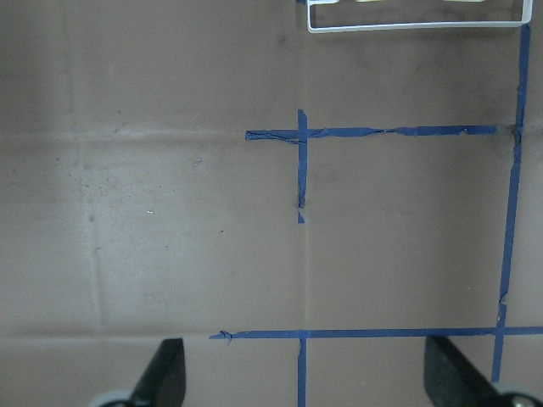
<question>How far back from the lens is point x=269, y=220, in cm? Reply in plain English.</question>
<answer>In camera coordinates, point x=269, y=220 has a depth of 45.5 centimeters.</answer>
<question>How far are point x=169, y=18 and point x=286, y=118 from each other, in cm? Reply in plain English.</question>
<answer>The estimated distance from point x=286, y=118 to point x=169, y=18 is 16.2 centimeters.</answer>
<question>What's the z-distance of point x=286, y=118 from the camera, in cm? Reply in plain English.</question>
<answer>Point x=286, y=118 lies at roughly 43.4 centimeters from the camera.</answer>
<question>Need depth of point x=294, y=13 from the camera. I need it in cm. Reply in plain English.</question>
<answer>Point x=294, y=13 has a depth from the camera of 41.4 centimeters.</answer>
